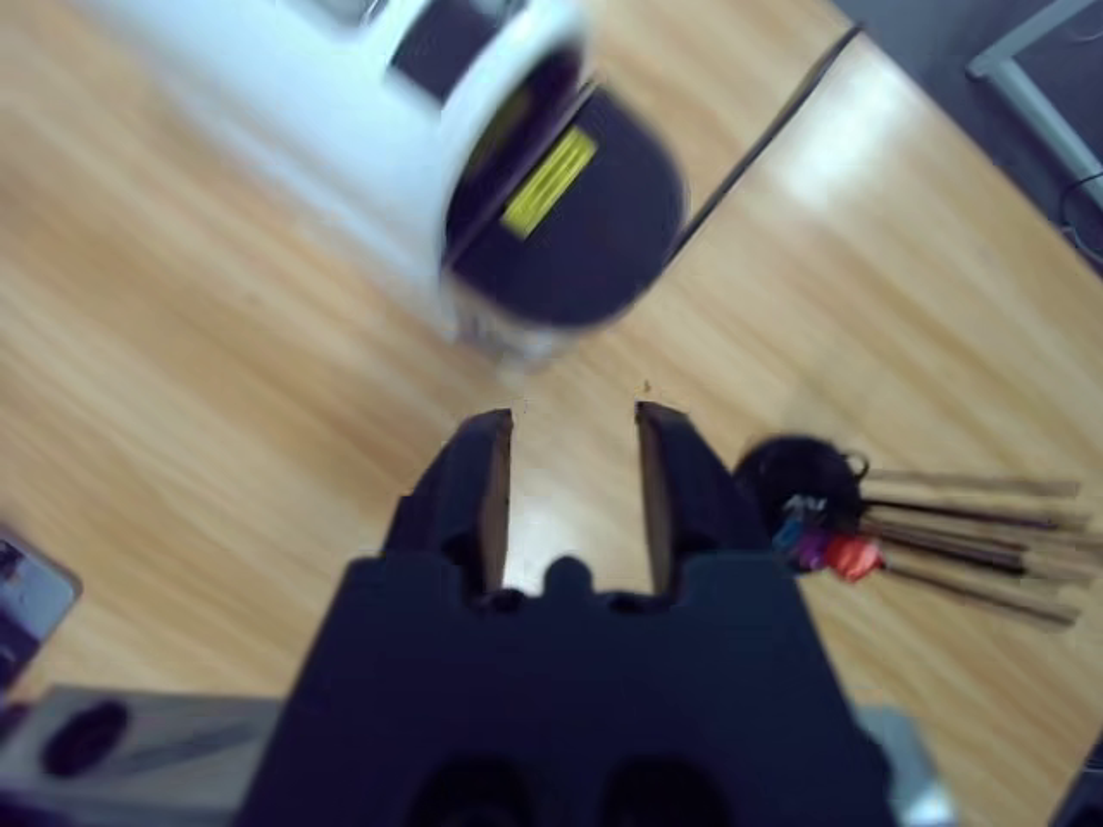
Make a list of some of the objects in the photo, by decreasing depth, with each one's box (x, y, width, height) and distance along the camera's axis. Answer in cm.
- wooden stick: [882, 560, 197, 67], 44.6 cm
- wooden stick: [865, 469, 216, 29], 44.2 cm
- smartphone: [0, 525, 81, 168], 30.6 cm

